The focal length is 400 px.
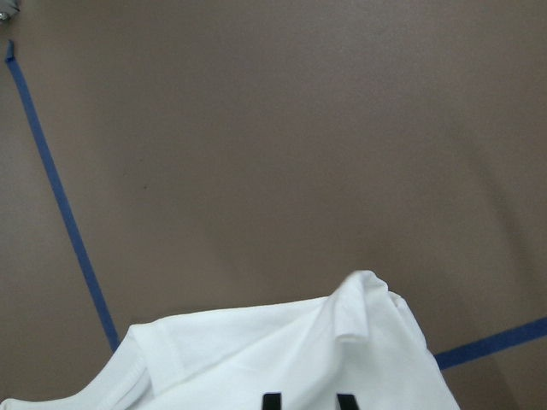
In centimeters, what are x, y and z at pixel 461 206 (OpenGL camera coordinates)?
(11.4, -0.2, -24.0)

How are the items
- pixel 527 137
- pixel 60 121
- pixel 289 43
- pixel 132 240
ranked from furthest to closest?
pixel 60 121 → pixel 132 240 → pixel 289 43 → pixel 527 137

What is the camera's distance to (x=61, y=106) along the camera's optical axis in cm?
32.2

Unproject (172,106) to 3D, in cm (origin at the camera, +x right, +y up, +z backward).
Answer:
(-7.6, 7.3, -29.4)

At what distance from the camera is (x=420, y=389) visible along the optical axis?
232 mm

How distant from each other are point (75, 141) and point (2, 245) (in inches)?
4.46

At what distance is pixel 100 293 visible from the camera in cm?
30.8

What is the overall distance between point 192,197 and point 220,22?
0.13 meters

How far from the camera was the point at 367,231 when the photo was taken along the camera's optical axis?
25.4 centimetres

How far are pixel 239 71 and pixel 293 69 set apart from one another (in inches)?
1.54

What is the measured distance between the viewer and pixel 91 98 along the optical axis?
0.31 meters

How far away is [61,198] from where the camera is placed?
0.32 metres

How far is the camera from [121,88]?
30.6 centimetres

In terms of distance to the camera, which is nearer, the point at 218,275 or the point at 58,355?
the point at 218,275

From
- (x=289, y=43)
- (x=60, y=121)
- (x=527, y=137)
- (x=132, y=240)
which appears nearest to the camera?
(x=527, y=137)

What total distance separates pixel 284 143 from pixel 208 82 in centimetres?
7.3

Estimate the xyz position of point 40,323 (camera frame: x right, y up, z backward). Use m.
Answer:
(-0.191, -0.098, -0.322)

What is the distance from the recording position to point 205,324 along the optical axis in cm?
28.2

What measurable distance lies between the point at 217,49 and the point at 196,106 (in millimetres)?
43

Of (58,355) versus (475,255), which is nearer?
(475,255)

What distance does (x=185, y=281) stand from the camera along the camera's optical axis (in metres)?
0.29

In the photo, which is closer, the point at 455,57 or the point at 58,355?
the point at 455,57
